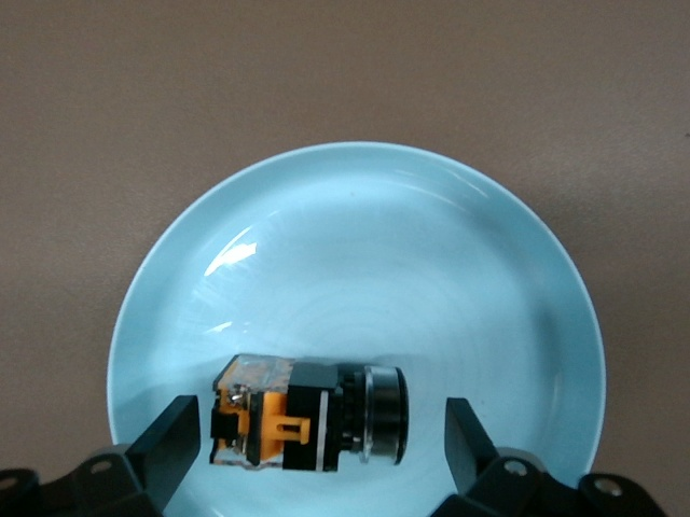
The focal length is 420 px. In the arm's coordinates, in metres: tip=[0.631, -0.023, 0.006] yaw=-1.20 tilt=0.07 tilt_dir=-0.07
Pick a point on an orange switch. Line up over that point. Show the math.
Orange switch: pixel (313, 431)
Going straight down, the gripper lands at: (322, 420)
Gap right in the image ≈ -0.002 m
Gap up in the image ≈ 0.007 m (measured in the arm's xy plane; from this camera angle, the point appears below the landing spot)
Image right, in the arm's axes = (cos(yaw), sin(yaw)) = (cos(-1.20), sin(-1.20)) = (0.362, -0.932)
Image up, in the arm's axes = (-sin(yaw), cos(yaw)) = (0.932, 0.362)
Move = gap right * image right + gap up * image up = -0.002 * (0.362, -0.932) + 0.007 * (0.932, 0.362) = (0.006, 0.004) m
New position = tip + move = (0.631, -0.023) + (0.006, 0.004) = (0.637, -0.019) m
Distance to move = sqrt(0.006^2 + 0.004^2) = 0.007 m
Lined up before moving (within 0.02 m)? 0.007 < 0.02, so yes
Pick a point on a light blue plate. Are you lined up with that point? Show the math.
Light blue plate: pixel (356, 269)
Going straight down, the gripper lands at: (322, 420)
Gap right in the image ≈ 0.015 m
Gap up in the image ≈ 0.060 m
Image right, in the arm's axes = (cos(yaw), sin(yaw)) = (cos(-1.20), sin(-1.20)) = (0.362, -0.932)
Image up, in the arm's axes = (-sin(yaw), cos(yaw)) = (0.932, 0.362)
Move = gap right * image right + gap up * image up = 0.015 * (0.362, -0.932) + 0.060 * (0.932, 0.362) = (0.061, 0.008) m
New position = tip + move = (0.631, -0.023) + (0.061, 0.008) = (0.692, -0.015) m
Distance to move = sqrt(0.061^2 + 0.008^2) = 0.062 m
Lined up (within 0.02 m)? 0.062 >= 0.02, so no
